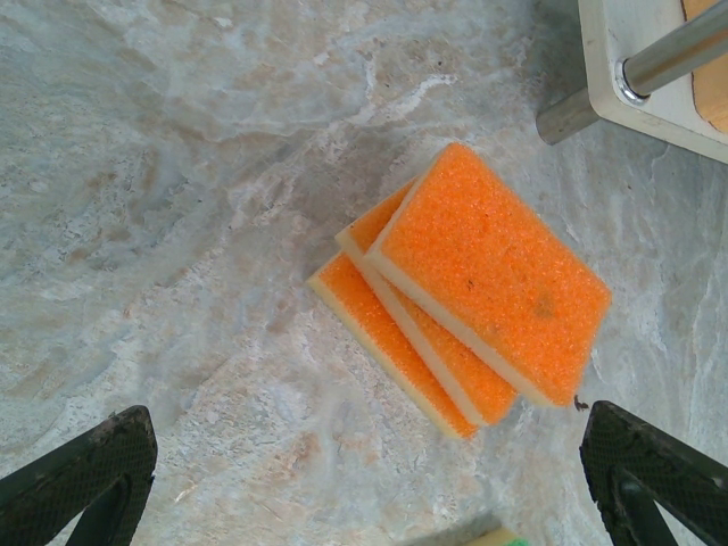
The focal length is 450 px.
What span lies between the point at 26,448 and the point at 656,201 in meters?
0.446

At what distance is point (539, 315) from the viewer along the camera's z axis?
202 millimetres

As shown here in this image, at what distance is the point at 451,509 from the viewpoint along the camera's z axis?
23.7 cm

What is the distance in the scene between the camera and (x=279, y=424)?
206mm

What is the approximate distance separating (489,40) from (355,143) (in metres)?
0.149

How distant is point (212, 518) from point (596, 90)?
308 mm

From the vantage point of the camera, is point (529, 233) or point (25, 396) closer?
point (25, 396)

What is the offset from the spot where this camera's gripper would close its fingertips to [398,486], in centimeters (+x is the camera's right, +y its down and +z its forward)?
(1.7, 7.5, 13.1)

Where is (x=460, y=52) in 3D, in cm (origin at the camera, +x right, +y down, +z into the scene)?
(6.6, -15.1, 30.1)

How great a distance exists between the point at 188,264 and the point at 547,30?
329 millimetres

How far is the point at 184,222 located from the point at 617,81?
255mm

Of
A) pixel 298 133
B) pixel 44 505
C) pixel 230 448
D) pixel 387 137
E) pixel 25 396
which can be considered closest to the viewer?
pixel 44 505

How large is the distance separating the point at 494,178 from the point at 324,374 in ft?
0.404

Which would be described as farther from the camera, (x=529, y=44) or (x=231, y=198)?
(x=529, y=44)

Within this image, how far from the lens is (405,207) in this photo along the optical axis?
0.609 feet

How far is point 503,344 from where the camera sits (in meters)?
0.191

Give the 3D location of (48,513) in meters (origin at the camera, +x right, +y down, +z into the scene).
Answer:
(-0.046, 0.035, 0.065)

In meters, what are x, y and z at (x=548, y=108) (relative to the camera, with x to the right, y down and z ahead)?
(0.133, -0.119, 0.316)

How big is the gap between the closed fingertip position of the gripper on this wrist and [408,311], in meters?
0.110

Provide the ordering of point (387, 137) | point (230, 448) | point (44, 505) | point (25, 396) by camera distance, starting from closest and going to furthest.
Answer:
point (44, 505) → point (25, 396) → point (230, 448) → point (387, 137)

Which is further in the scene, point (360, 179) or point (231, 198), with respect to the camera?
point (360, 179)

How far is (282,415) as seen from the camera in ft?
0.680

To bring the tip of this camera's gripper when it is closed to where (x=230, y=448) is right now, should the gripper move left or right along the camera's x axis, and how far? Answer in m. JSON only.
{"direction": "left", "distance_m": 0.059}

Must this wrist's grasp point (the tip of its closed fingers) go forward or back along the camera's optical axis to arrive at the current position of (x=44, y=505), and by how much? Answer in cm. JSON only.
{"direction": "back", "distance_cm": 3.2}

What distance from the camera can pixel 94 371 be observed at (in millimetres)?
178

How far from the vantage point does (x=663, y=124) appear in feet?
0.922

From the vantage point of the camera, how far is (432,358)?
21.0 centimetres
